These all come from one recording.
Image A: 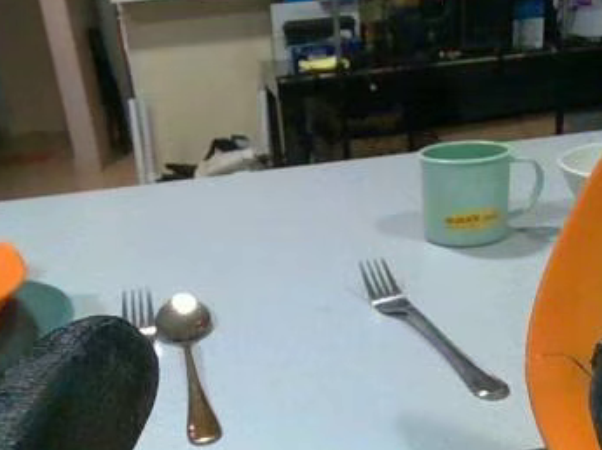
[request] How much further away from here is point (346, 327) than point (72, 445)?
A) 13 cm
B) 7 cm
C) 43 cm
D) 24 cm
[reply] C)
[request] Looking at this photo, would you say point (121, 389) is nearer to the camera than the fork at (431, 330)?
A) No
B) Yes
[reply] B)
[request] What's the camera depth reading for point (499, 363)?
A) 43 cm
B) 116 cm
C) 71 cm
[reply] A)
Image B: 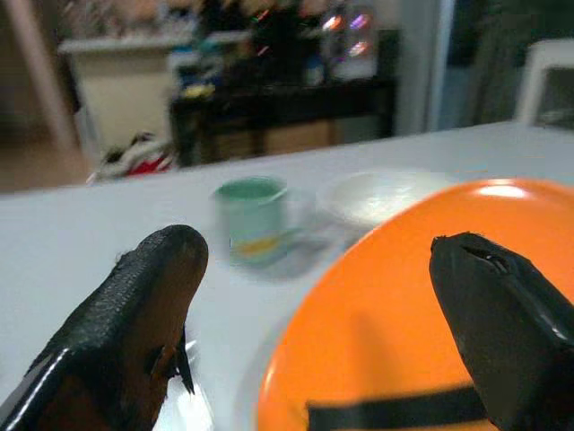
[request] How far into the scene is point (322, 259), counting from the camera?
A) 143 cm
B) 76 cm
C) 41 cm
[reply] C)
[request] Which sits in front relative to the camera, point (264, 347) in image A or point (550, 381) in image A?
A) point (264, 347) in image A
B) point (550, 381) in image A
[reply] B)
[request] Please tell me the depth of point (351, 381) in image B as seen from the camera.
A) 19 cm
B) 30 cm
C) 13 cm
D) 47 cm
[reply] A)
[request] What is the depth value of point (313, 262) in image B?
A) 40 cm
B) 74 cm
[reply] A)
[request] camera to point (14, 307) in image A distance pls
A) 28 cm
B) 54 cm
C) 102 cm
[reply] B)
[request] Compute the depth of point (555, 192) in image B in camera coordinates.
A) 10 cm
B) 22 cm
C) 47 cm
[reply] B)
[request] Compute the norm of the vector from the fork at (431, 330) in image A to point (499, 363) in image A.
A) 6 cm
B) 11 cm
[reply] A)
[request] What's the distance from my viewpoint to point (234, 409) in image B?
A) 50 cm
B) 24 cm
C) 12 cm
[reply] B)
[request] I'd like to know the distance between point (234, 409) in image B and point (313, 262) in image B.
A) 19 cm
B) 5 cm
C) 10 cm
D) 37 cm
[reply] A)
